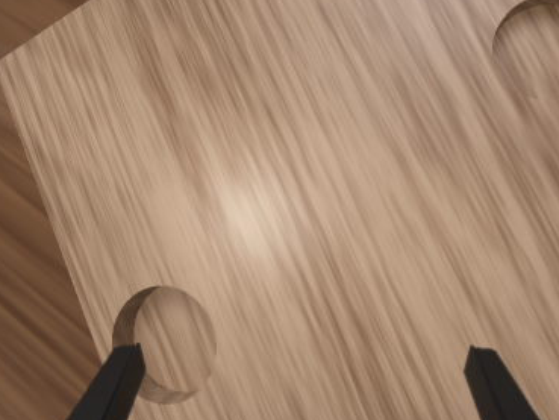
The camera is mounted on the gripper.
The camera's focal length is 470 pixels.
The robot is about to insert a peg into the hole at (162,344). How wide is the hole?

0.037 m.

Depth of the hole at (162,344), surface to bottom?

0.012 m.

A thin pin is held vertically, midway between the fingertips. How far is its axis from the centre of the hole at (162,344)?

0.058 m.

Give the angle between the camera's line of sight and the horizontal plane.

72°.

